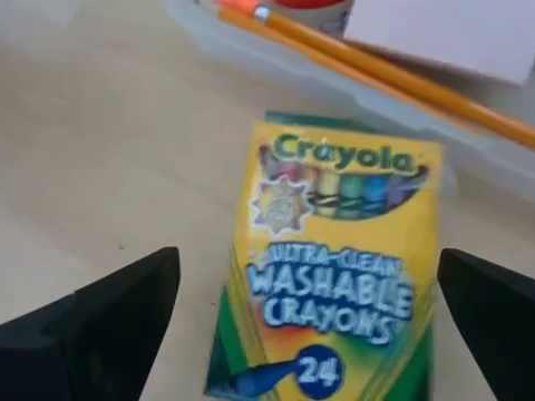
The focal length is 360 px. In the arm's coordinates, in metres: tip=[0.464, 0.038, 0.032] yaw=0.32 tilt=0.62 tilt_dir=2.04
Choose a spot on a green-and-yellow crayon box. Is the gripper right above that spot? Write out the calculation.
Green-and-yellow crayon box: pixel (322, 335)
Going straight down, the gripper lands at: (318, 268)
Offset right in the image ≈ 0.001 m
Offset up in the image ≈ -0.022 m
Image right, in the arm's axes = (cos(yaw), sin(yaw)) = (cos(0.32), sin(0.32)) = (0.949, 0.315)
Image up, in the arm's axes = (-sin(yaw), cos(yaw)) = (-0.315, 0.949)
Move = offset right * image right + offset up * image up = 0.001 * (0.949, 0.315) + (-0.022) * (-0.315, 0.949) = (0.008, -0.021) m
New position = tip + move = (0.464, 0.038) + (0.008, -0.021) = (0.472, 0.017) m
Length of the move = sqrt(0.008^2 + (-0.021)^2) = 0.022 m
Lined up (within 0.02 m)? 0.022 >= 0.02, so no
